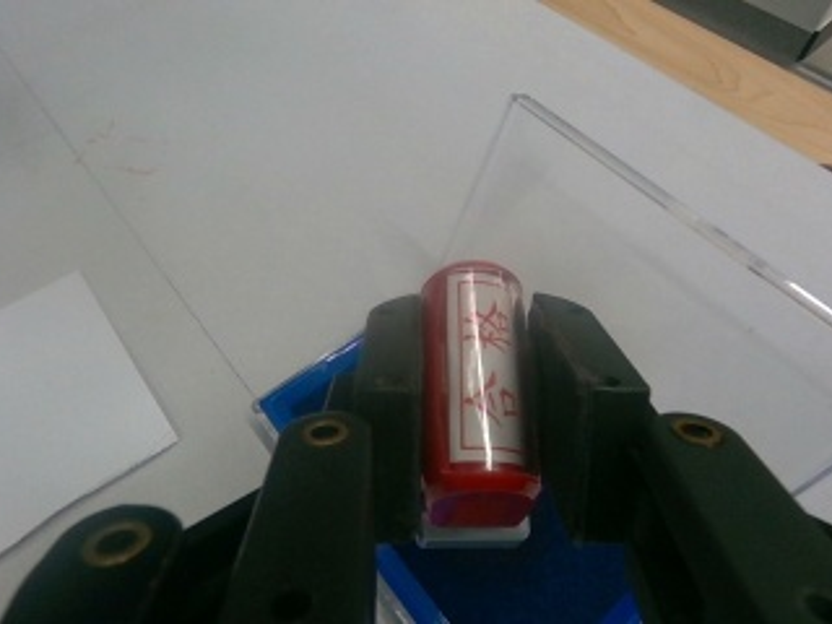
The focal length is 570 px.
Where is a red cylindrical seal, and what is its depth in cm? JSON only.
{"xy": [482, 484], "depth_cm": 8.4}
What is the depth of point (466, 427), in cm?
8.7
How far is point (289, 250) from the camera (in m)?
0.261
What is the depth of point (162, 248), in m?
0.261
